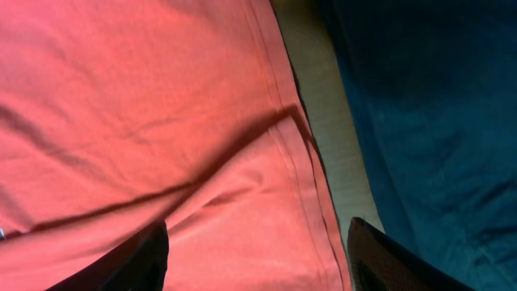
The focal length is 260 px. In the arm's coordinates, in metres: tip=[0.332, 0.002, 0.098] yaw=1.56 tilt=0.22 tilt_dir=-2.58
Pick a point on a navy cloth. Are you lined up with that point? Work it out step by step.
Navy cloth: pixel (426, 51)
Spot straight below the gripper: (274, 154)
Error right in the picture ≈ 0.085 m
Error up in the picture ≈ 0.073 m
Picture right, in the arm's axes = (cos(yaw), sin(yaw)) = (cos(1.56), sin(1.56)) = (0.011, 1.000)
Picture up, in the arm's axes = (-sin(yaw), cos(yaw)) = (-1.000, 0.011)
Move = error right · picture right + error up · picture up = 0.085 · (0.011, 1.000) + 0.073 · (-1.000, 0.011) = (-0.072, 0.086) m
New position = tip + move = (0.332, 0.002) + (-0.072, 0.086) = (0.260, 0.088) m
Length of the move = √((-0.072)² + 0.086²) = 0.112 m
Lined up (within 0.02 m)? 0.112 ≥ 0.02, so no
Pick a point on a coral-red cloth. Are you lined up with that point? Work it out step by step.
Coral-red cloth: pixel (153, 124)
Spot straight below the gripper: (274, 154)
Error right in the picture ≈ -0.096 m
Error up in the picture ≈ 0.022 m
Picture right, in the arm's axes = (cos(yaw), sin(yaw)) = (cos(1.56), sin(1.56)) = (0.011, 1.000)
Picture up, in the arm's axes = (-sin(yaw), cos(yaw)) = (-1.000, 0.011)
Move = error right · picture right + error up · picture up = -0.096 · (0.011, 1.000) + 0.022 · (-1.000, 0.011) = (-0.023, -0.096) m
New position = tip + move = (0.332, 0.002) + (-0.023, -0.096) = (0.309, -0.094) m
Length of the move = √((-0.023)² + (-0.096)²) = 0.099 m
Lined up (within 0.02 m)? 0.099 ≥ 0.02, so no
